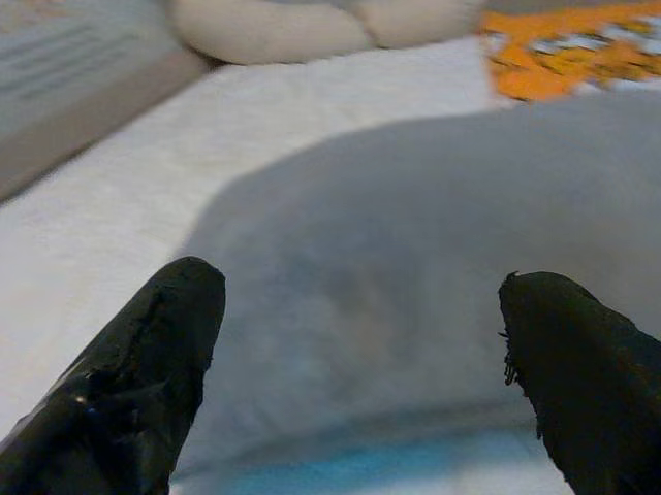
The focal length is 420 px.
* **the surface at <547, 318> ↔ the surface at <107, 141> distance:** 866 millimetres.
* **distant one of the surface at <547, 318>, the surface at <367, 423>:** The surface at <367, 423>.
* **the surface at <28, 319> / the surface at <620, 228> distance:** 491 millimetres.
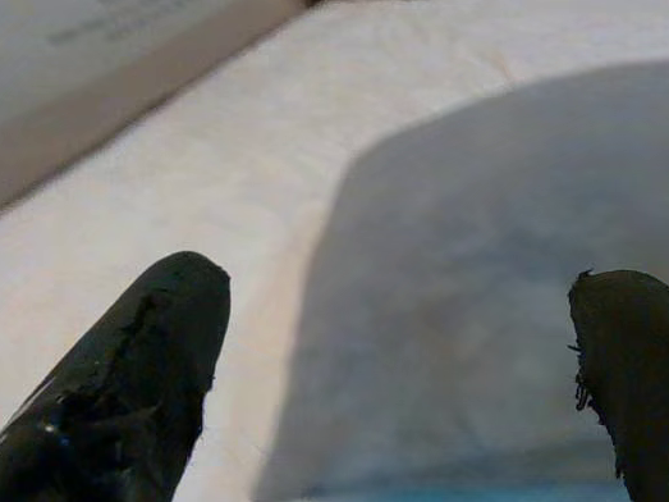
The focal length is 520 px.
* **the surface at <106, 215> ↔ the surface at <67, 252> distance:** 62 millimetres.
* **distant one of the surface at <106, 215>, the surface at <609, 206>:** The surface at <106, 215>.
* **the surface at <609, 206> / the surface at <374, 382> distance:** 108 millimetres.
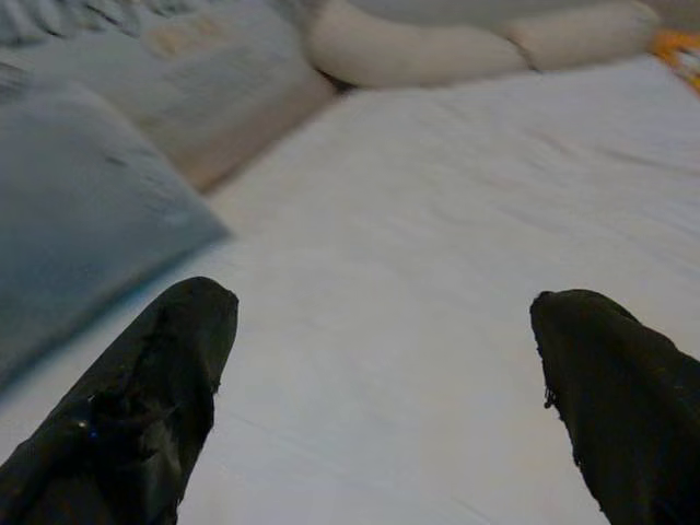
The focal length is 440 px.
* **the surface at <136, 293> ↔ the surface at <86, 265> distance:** 72 millimetres.
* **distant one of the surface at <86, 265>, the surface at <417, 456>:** The surface at <86, 265>.
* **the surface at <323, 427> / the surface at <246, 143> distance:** 612 millimetres.
